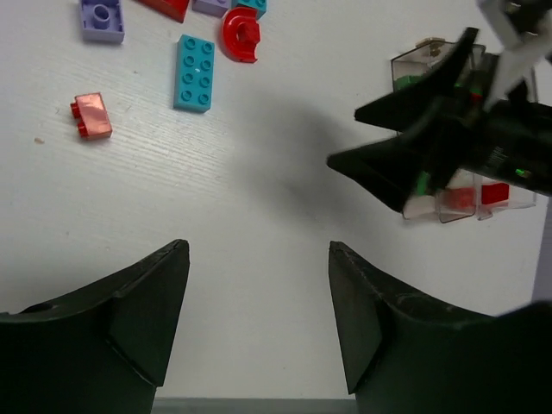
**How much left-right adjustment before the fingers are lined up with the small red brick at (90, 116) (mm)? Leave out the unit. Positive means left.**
137

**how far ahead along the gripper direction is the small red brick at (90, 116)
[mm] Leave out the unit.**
143

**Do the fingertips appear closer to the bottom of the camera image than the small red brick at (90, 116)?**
yes

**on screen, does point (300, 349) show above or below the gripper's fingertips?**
below

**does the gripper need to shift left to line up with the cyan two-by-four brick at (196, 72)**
yes

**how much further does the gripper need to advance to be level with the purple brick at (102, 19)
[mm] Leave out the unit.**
223

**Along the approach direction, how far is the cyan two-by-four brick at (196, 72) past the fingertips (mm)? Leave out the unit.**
217

